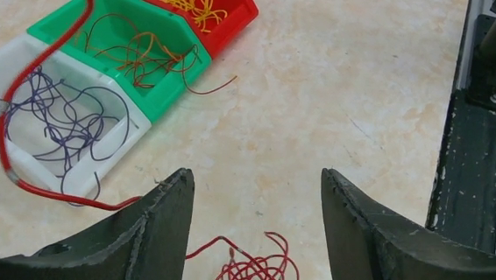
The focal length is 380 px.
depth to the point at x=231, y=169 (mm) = 433
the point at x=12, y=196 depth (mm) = 409
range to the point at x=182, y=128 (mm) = 464
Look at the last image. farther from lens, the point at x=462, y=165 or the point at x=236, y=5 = point at x=236, y=5
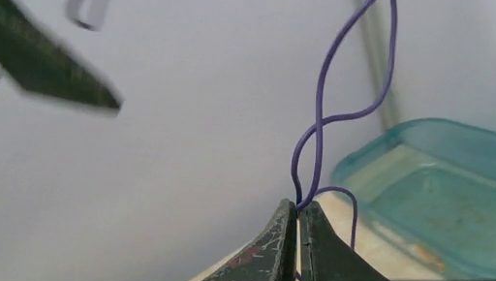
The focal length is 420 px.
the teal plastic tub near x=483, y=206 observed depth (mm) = 588
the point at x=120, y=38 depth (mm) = 609
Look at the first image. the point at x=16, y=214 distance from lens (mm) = 397
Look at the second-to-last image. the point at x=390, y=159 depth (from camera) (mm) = 444
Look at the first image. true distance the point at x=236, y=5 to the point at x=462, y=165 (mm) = 364
